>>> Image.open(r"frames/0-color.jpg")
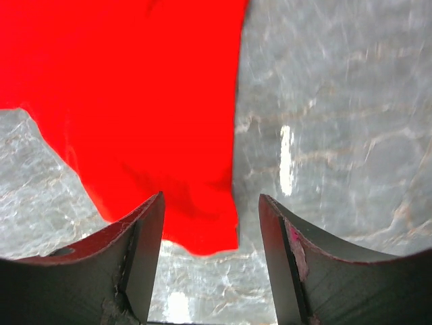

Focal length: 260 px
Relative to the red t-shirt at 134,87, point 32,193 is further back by 3.7 cm.
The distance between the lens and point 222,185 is 21.5 cm.
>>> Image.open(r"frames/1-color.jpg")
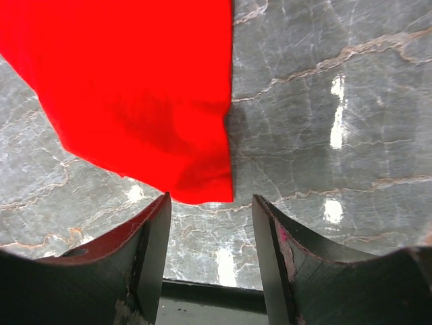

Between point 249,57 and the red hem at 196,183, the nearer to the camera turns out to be point 249,57.
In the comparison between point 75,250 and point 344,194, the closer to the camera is point 75,250.
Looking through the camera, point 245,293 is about 19.7 cm away.
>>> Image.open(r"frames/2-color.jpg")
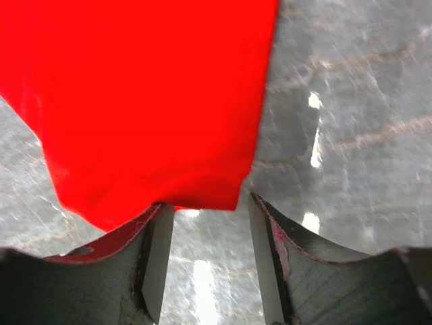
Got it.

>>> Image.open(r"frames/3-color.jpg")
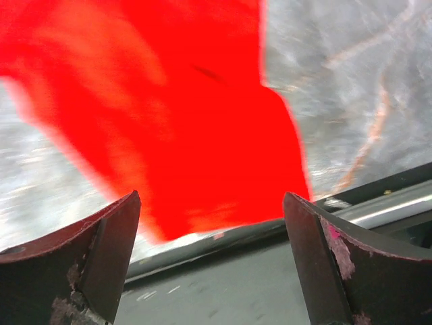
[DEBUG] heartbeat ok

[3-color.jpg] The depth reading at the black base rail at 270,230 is 19.9 cm.
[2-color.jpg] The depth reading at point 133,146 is 15.2 cm.
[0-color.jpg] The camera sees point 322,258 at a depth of 6.3 cm.
